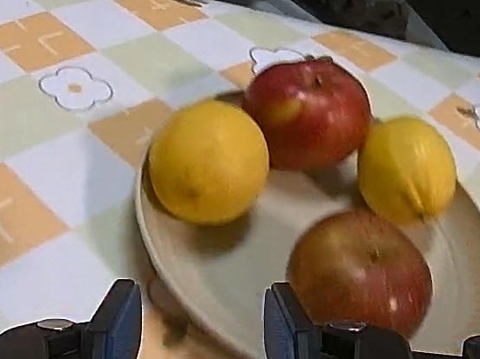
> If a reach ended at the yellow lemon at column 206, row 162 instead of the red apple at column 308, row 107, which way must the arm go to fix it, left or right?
right
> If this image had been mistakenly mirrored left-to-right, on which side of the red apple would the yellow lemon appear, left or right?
right
